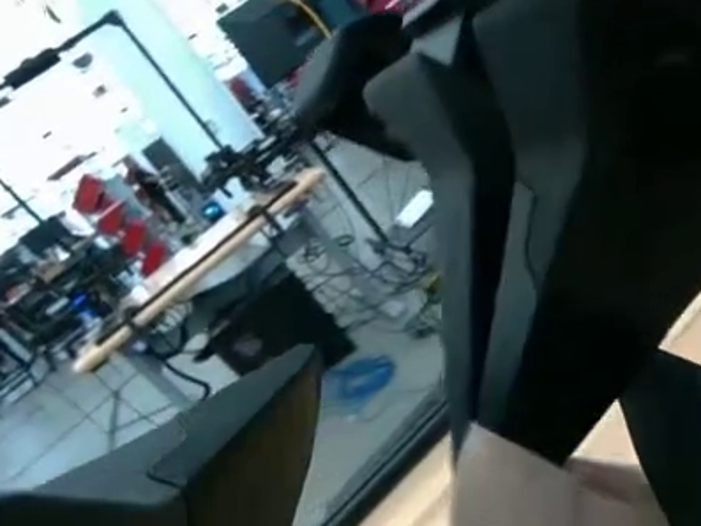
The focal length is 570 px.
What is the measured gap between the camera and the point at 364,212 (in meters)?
3.303

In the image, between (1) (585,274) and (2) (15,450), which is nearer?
(1) (585,274)

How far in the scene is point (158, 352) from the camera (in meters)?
2.712

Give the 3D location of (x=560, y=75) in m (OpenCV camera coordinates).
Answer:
(0.028, -0.025, 0.074)

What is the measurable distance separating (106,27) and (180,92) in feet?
1.514

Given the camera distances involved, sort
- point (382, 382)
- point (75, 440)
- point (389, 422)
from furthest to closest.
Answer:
point (75, 440) → point (382, 382) → point (389, 422)

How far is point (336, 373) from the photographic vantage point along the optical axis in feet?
9.050

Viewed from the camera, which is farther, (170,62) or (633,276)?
(170,62)

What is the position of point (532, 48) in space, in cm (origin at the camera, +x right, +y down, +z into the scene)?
(2.5, -2.9, 7.6)

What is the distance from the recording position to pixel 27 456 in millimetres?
4296

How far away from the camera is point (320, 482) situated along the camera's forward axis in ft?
7.028

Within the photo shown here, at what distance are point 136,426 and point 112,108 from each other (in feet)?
6.289

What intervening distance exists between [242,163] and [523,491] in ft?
9.535

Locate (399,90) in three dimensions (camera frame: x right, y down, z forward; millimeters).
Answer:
(10, -34, 113)

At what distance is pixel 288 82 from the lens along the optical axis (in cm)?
293.4

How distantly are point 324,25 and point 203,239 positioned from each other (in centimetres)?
120.5

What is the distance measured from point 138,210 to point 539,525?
381.4 cm

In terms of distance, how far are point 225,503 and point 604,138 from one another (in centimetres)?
6.6

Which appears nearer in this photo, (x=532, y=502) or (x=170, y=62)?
(x=532, y=502)

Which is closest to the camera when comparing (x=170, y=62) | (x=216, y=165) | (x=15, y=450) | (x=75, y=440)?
(x=216, y=165)

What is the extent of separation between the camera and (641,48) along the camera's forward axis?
0.228 feet

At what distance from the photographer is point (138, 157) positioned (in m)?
3.649

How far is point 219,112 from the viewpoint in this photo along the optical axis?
343.2 centimetres
